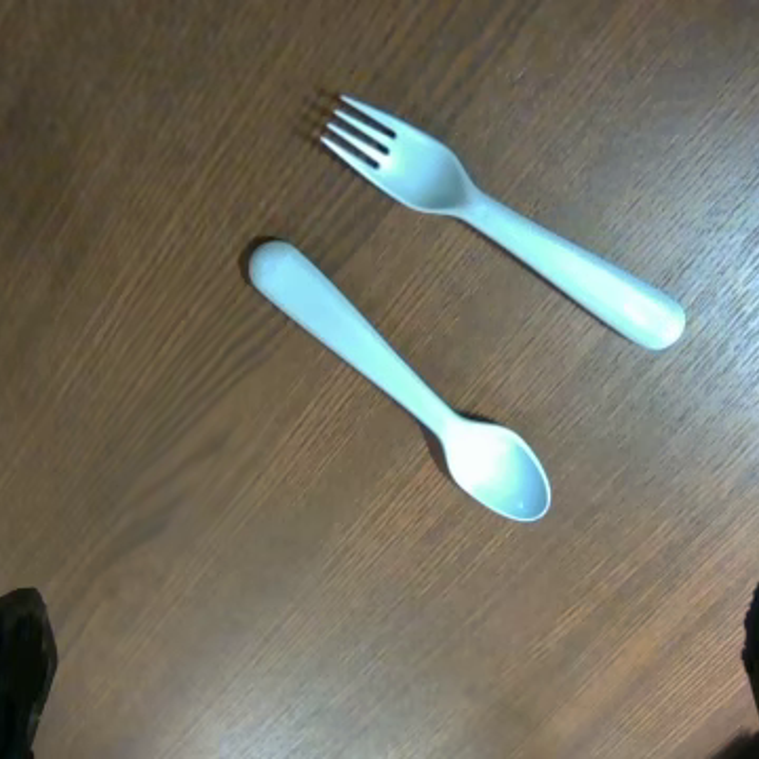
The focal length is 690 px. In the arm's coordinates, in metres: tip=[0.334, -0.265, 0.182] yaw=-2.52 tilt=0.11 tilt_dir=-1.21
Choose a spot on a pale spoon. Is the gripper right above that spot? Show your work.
Pale spoon: pixel (399, 380)
Where the gripper would land: (371, 312)
Offset right in the image ≈ 0.012 m
Offset up in the image ≈ -0.027 m
Image right, in the arm's axes = (cos(yaw), sin(yaw)) = (cos(-2.52), sin(-2.52)) = (-0.813, -0.582)
Image up, in the arm's axes = (-sin(yaw), cos(yaw)) = (0.582, -0.813)
Move = offset right × image right + offset up × image up = 0.012 × (-0.813, -0.582) + (-0.027) × (0.582, -0.813) = (-0.025, 0.015) m
Goal = tip + move = (0.334, -0.265) + (-0.025, 0.015) = (0.309, -0.250) m
Length of the move = √((-0.025)² + 0.015²) = 0.029 m
Lined up (within 0.02 m)? 0.029 ≥ 0.02, so no
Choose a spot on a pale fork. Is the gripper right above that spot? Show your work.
Pale fork: pixel (504, 222)
Where the gripper would land: (371, 312)
Offset right in the image ≈ 0.051 m
Offset up in the image ≈ 0.036 m
Image right, in the arm's axes = (cos(yaw), sin(yaw)) = (cos(-2.52), sin(-2.52)) = (-0.813, -0.582)
Image up, in the arm's axes = (-sin(yaw), cos(yaw)) = (0.582, -0.813)
Move = offset right × image right + offset up × image up = 0.051 × (-0.813, -0.582) + 0.036 × (0.582, -0.813) = (-0.021, -0.059) m
Goal = tip + move = (0.334, -0.265) + (-0.021, -0.059) = (0.313, -0.324) m
Length of the move = √((-0.021)² + (-0.059)²) = 0.063 m
Lined up (within 0.02 m)? 0.063 ≥ 0.02, so no
